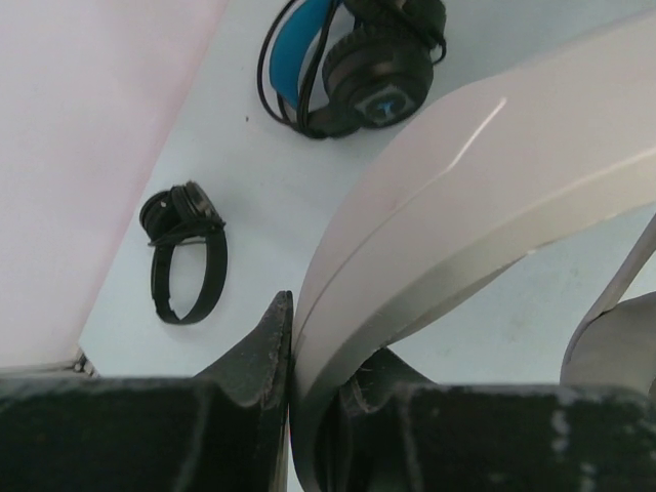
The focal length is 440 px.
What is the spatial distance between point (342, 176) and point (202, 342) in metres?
0.277

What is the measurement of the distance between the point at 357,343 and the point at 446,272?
21 millimetres

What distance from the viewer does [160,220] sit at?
53.9 centimetres

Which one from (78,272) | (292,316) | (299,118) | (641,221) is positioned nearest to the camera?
(292,316)

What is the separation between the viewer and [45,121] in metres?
0.525

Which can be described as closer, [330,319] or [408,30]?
[330,319]

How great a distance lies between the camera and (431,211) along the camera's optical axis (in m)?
0.071

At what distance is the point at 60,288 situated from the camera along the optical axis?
64.7 cm

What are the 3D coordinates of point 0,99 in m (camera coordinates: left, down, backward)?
(0.366, -0.163, -0.482)

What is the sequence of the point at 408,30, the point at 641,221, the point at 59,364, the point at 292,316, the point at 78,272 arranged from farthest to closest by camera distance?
1. the point at 59,364
2. the point at 78,272
3. the point at 408,30
4. the point at 641,221
5. the point at 292,316

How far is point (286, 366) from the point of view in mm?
88

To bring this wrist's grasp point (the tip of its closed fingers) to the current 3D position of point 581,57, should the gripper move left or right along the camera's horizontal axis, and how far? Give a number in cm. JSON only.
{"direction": "right", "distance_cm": 4.4}

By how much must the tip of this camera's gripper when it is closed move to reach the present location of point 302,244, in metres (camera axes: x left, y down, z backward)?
(0.024, -0.020, -0.348)

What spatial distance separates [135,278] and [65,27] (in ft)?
1.097

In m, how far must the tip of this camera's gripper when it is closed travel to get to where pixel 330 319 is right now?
0.067

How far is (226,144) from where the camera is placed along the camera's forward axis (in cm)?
58.3

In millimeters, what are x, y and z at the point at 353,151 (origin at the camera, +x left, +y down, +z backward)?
(-27, -103, -479)

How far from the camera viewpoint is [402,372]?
3.26 inches

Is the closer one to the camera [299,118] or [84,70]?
[299,118]

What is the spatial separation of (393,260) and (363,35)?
0.349 m

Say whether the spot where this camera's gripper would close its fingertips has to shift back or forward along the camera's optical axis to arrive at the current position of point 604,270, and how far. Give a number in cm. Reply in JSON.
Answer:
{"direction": "forward", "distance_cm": 19.8}

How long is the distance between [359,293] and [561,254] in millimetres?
342

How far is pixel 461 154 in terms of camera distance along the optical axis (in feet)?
0.237

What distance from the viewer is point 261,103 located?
0.506m

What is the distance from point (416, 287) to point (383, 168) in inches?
1.15

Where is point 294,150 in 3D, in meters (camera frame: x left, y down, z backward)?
(0.040, -0.113, -0.521)

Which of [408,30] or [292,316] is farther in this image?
[408,30]
